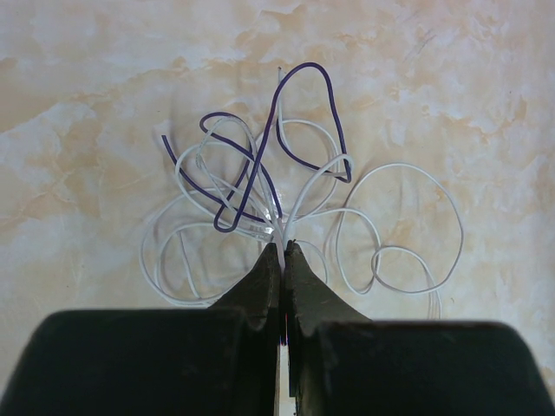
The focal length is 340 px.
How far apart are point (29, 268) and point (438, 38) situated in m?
0.282

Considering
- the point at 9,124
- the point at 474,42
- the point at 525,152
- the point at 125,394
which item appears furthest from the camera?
the point at 525,152

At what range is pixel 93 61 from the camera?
154mm

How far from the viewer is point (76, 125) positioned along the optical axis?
0.152 meters

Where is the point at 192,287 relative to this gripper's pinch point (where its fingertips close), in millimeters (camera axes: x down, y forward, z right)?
(22, 26, -48)

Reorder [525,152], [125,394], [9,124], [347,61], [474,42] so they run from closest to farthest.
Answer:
[125,394]
[9,124]
[347,61]
[474,42]
[525,152]

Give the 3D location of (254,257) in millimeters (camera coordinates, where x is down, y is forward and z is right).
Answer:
(27, 189, -15)

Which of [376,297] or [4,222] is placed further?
[376,297]

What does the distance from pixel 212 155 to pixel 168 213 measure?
37mm

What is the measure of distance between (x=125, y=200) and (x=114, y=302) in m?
0.049

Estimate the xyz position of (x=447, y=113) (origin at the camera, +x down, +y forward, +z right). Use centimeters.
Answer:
(-6.9, 24.4, 12.0)

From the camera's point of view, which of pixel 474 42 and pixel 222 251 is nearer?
pixel 222 251

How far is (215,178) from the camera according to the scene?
0.586 feet

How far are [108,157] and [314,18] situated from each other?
14.0cm

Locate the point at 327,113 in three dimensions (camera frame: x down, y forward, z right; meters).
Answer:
(-0.058, 0.204, 0.027)

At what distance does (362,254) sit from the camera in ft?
0.715

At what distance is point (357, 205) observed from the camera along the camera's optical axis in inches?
8.49

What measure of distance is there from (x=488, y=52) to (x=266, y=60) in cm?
18.8

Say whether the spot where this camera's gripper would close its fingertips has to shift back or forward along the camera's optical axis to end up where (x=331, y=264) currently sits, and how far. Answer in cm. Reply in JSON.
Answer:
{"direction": "forward", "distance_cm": 6.0}

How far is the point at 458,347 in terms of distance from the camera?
32 millimetres

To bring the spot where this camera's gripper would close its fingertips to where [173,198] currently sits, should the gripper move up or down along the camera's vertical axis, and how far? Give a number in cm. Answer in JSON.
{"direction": "up", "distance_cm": 2.4}

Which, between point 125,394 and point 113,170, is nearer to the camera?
point 125,394

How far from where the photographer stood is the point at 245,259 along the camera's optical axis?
0.613ft

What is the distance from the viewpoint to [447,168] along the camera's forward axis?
246mm

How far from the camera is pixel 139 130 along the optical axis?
0.163 metres

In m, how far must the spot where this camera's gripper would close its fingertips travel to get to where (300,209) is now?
0.054

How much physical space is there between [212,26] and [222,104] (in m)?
0.040
